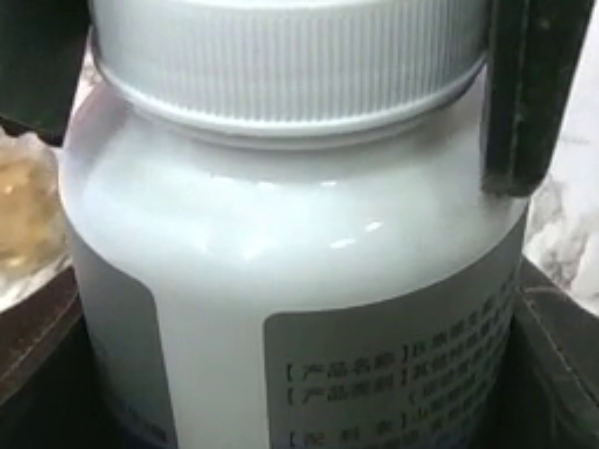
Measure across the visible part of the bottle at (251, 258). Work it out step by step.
Physical size: about 4.4 cm
Endpoints: (79, 276), (521, 231)
Size in the image = sqrt((521 - 79)^2 + (276 - 231)^2) = 444 px
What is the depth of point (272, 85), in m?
0.072
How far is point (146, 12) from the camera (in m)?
0.073
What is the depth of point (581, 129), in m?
0.428
